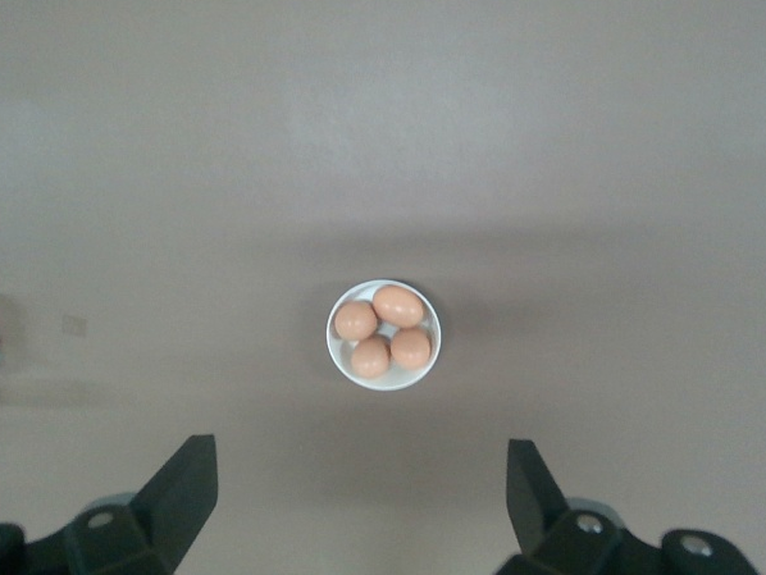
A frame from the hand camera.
Q1. need to line the fingers up with the bowl at (333, 332), which way, left or right?
A1. Left

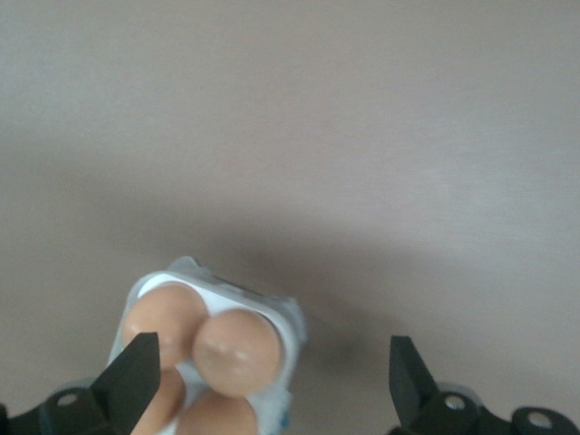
Q2. need to line the fingers up with the smooth tan eggs at (236, 349), which way, left or right?
A2. Left

